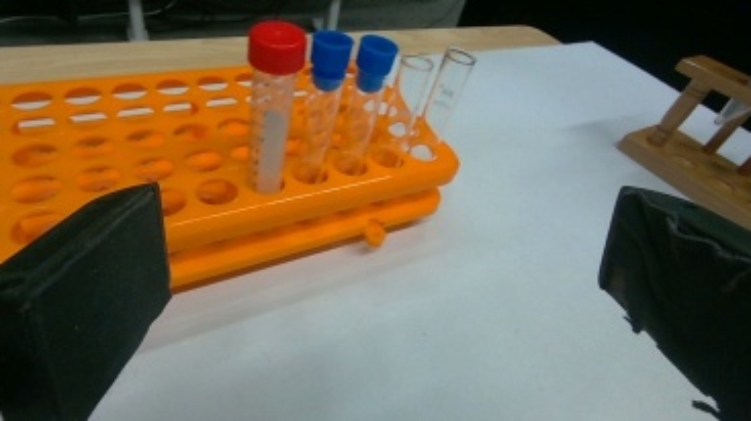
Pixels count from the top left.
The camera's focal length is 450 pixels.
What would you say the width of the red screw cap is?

~2.0 cm.

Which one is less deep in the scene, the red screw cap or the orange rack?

The red screw cap.

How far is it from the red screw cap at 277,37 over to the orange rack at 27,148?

~13.0 cm.

